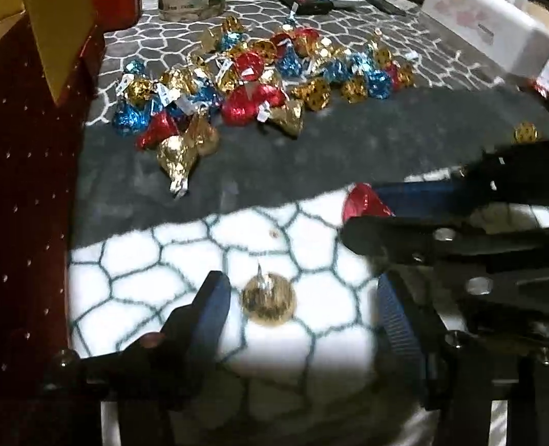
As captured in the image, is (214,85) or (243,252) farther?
(214,85)

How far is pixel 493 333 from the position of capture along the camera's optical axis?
69mm

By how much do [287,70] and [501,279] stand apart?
0.203 m

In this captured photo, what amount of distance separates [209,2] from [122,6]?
95mm

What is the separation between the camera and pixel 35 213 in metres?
0.096

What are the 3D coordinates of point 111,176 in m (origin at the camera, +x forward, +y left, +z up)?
(0.153, 0.088, 0.023)

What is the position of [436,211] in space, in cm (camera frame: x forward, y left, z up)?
(13.1, -7.4, 0.4)

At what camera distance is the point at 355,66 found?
0.211m

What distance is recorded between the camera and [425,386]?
0.065 m

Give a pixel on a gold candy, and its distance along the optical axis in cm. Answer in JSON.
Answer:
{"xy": [269, 298], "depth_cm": 12.1}

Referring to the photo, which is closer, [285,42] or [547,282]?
[547,282]

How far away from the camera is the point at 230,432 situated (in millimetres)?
93

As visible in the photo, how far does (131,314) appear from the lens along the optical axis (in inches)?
4.51

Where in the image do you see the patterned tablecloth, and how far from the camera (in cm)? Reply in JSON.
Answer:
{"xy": [306, 172], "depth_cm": 16.5}

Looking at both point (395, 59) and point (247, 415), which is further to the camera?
point (395, 59)

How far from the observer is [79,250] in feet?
0.418

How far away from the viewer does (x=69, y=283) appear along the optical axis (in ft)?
0.387

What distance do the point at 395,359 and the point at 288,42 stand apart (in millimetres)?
218

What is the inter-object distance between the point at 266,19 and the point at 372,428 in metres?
0.359
